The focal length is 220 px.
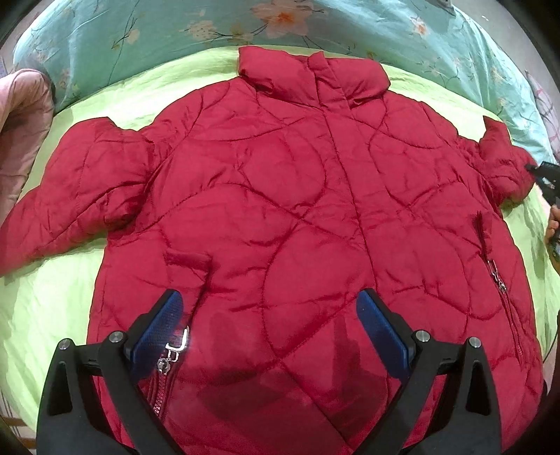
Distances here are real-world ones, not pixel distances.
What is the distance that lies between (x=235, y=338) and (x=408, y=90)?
51.9cm

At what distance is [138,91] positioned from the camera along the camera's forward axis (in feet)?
0.97

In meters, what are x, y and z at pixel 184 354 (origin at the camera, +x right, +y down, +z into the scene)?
(-0.057, 0.084, 0.119)

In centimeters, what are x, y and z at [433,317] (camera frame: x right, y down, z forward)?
(12.7, 6.9, 12.0)

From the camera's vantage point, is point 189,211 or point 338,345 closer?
point 338,345

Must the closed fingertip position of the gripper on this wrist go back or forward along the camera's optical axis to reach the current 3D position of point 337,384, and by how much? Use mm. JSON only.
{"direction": "back", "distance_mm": 21}

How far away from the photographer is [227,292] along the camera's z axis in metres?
0.14

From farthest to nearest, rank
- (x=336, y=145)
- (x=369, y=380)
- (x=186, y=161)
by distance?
1. (x=336, y=145)
2. (x=186, y=161)
3. (x=369, y=380)

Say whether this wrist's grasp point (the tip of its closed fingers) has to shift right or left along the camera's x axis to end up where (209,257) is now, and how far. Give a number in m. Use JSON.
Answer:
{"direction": "left", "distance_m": 0.041}

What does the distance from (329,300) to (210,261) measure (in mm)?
86

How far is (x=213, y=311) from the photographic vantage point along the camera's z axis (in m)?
0.13

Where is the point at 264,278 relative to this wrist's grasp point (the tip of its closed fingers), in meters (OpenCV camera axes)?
(-0.003, -0.001, 0.015)

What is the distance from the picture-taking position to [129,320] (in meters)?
0.13

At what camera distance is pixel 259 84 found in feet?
0.84

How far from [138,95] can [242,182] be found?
32.2cm

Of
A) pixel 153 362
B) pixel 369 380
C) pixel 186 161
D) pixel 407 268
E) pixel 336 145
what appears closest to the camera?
pixel 153 362

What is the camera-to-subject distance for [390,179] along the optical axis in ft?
0.64

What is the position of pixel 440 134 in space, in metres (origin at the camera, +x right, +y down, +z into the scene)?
(0.252, -0.138, 0.220)

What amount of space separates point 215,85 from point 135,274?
0.903 feet

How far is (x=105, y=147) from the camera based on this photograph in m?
0.16

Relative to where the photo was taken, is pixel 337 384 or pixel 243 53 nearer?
pixel 337 384

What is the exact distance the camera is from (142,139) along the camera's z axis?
182mm

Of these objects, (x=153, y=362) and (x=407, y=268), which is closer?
(x=153, y=362)

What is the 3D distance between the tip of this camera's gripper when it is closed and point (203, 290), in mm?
47

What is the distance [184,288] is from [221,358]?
0.180ft

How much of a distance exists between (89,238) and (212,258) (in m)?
0.16

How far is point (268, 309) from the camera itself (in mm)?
136
